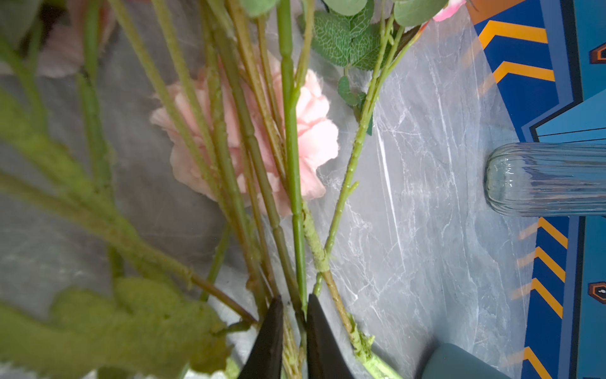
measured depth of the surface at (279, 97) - 8.3 cm
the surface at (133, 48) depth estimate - 8.7 cm
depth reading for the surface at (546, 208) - 28.8 cm
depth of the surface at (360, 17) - 14.6 cm
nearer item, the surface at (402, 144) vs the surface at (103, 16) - The surface at (103, 16)
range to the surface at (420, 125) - 21.6 cm
